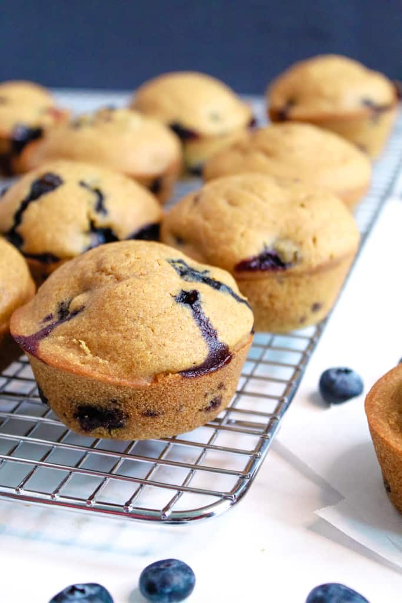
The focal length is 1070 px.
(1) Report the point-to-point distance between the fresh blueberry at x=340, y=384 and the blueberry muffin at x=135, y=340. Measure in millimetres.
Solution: 77 mm
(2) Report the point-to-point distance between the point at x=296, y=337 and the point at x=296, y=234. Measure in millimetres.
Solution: 42 mm
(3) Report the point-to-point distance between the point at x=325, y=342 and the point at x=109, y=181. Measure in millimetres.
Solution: 105 mm
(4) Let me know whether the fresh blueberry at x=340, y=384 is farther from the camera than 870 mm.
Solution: no
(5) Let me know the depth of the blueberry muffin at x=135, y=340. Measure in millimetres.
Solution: 309 mm
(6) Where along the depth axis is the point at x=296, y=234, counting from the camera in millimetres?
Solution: 374 mm
